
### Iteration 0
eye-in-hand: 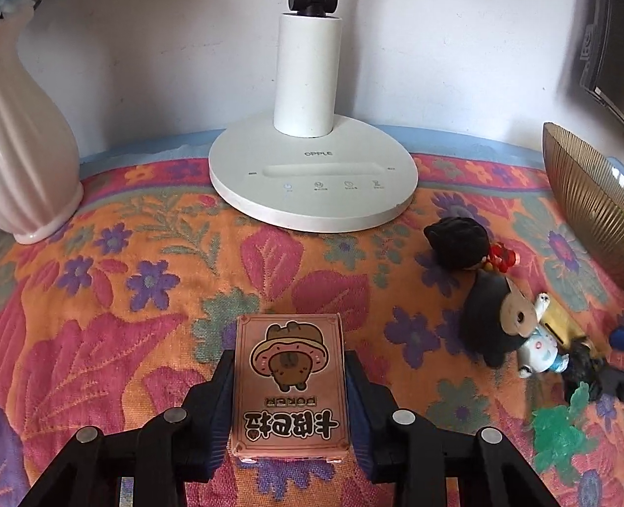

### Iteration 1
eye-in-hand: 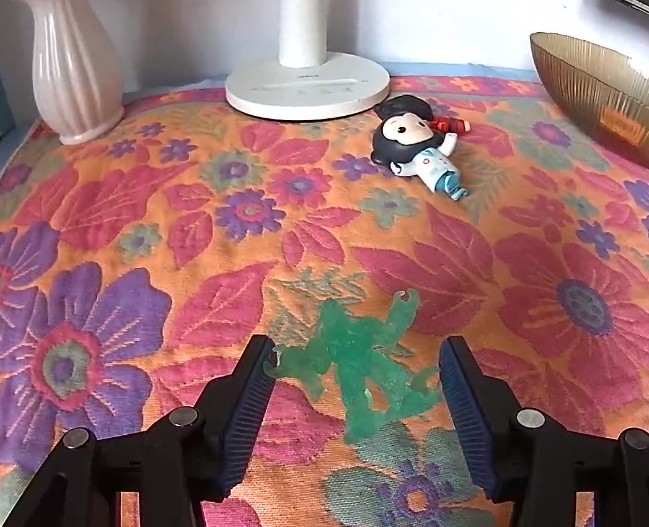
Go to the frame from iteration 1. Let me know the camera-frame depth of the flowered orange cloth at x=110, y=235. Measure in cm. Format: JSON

{"result_cm": 19.7}

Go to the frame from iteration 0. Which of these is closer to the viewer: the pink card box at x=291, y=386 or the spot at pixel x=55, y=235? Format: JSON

{"result": "pink card box at x=291, y=386"}

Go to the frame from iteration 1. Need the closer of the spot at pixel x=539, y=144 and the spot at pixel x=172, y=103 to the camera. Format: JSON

{"result": "spot at pixel x=539, y=144"}

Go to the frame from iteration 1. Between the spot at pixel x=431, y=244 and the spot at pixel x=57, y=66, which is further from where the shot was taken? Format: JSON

{"result": "spot at pixel x=57, y=66"}

